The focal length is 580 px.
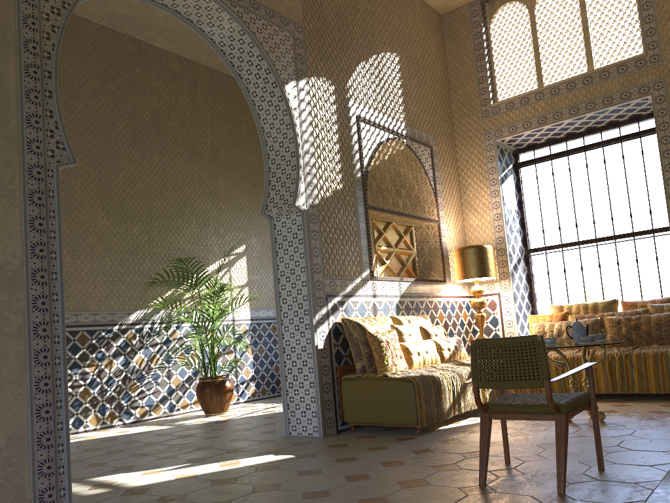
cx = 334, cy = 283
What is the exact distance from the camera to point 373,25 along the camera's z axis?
10.1 meters

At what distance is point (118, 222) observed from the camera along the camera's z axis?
11.5 meters

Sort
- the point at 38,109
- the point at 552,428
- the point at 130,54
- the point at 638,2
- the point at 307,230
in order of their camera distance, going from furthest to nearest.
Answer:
the point at 130,54, the point at 638,2, the point at 307,230, the point at 552,428, the point at 38,109

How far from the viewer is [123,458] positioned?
24.4 feet

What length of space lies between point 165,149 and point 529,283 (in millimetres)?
8280

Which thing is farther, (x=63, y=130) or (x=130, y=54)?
(x=130, y=54)

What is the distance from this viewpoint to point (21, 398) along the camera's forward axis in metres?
4.89

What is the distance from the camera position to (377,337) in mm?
7906

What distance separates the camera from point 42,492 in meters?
4.92

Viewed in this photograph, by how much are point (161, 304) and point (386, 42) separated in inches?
266

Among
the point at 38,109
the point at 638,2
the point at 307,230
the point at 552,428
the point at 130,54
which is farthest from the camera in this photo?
the point at 130,54

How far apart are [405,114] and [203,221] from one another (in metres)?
5.25

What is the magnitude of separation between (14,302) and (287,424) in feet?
13.8

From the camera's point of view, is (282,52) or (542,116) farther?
(542,116)

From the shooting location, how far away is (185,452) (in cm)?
751

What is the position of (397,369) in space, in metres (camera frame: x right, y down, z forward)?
(0.85, 1.17, 7.90)

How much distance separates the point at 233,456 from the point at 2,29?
5.00 meters

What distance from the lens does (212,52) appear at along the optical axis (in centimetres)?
1317

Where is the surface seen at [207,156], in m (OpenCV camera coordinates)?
(-2.97, -2.95, 13.46)

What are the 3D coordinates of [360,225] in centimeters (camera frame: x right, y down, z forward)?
(39, -91, 907)

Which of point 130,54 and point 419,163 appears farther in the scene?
point 130,54

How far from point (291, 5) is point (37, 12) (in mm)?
3983

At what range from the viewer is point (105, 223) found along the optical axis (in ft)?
36.9
